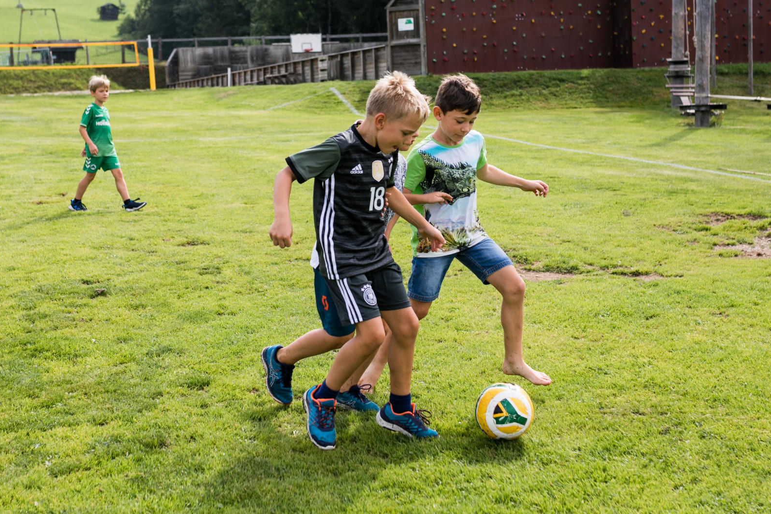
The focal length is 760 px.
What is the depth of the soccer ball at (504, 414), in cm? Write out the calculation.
Opposite edges: (475, 410), (533, 410)
Real size ≈ 28.0 cm
Size in pixels = 533 − 475 = 58 px
Depth = focal length × real size ÷ size in pixels = 760 × 28.0 ÷ 58 = 366.9 cm
